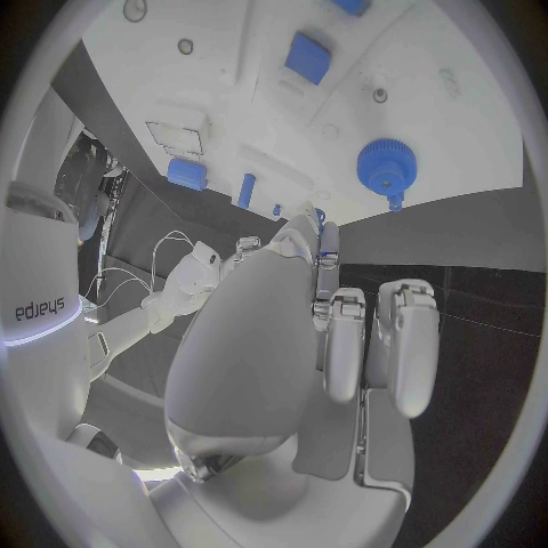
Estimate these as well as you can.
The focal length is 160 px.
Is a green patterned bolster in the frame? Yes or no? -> No
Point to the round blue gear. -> (386, 168)
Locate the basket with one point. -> Not in view
